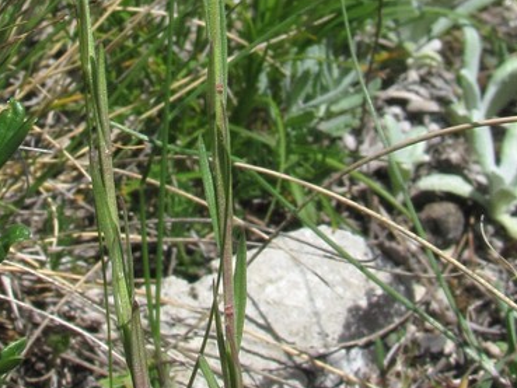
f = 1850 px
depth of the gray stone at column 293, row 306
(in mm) Somewhere near 388 mm.
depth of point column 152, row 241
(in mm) Somewhere near 388 mm.
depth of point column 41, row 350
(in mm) Somewhere near 362 mm.
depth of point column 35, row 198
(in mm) Somewhere near 384 mm.
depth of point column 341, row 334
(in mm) Somewhere near 384 mm.
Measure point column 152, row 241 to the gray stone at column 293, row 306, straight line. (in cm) approx 3.2 cm
